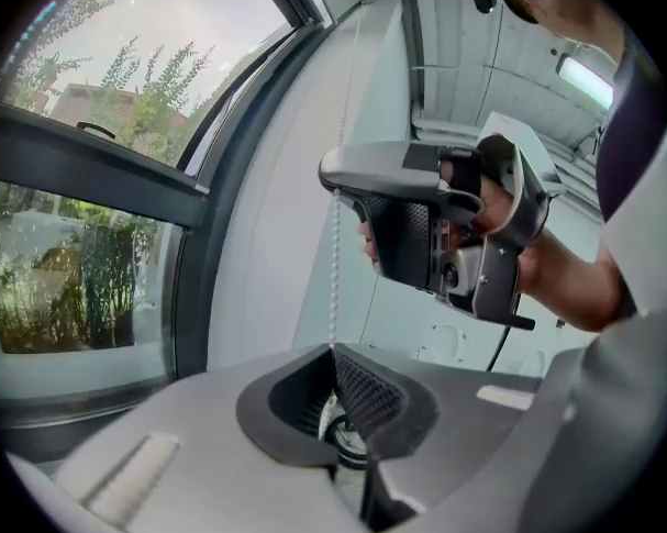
**Question:** Tell me by how much the point at column 419, row 298 is farther from the camera than the point at column 190, row 356. Measure in centimetres. Just the number.
**Answer:** 100.0

**Question:** Tell me by how much the point at column 269, row 337 is farther from the camera than the point at column 325, row 174. Measure in centimetres. Just the number.
**Answer:** 15.2

**Question:** Tell me by how much the point at column 224, row 317 is farther from the camera than the point at column 398, row 186. Measure in centimetres. Just the number.
**Answer:** 21.7

**Question:** What's the range from the camera to the point at column 481, row 295? Measure in centimetres. Just the number.
**Answer:** 7.5

